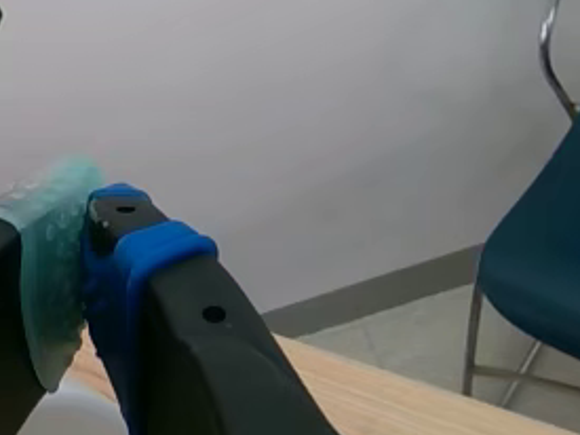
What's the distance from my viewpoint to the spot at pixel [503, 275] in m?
The spot at pixel [503, 275] appears at a camera distance of 0.94 metres.
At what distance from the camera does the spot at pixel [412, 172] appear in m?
The picture puts the spot at pixel [412, 172] at a depth of 1.33 metres.
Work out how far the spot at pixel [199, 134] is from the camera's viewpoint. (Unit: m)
The camera depth at the spot at pixel [199, 134] is 1.19 metres.
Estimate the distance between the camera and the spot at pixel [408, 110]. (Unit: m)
The picture puts the spot at pixel [408, 110] at a depth of 1.25 metres.
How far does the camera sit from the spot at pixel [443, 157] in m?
From the lens, the spot at pixel [443, 157] is about 1.33 metres away.
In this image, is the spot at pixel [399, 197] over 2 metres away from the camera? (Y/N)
N
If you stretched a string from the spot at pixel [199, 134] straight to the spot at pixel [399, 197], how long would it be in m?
The spot at pixel [399, 197] lies at a distance from the spot at pixel [199, 134] of about 0.36 metres.
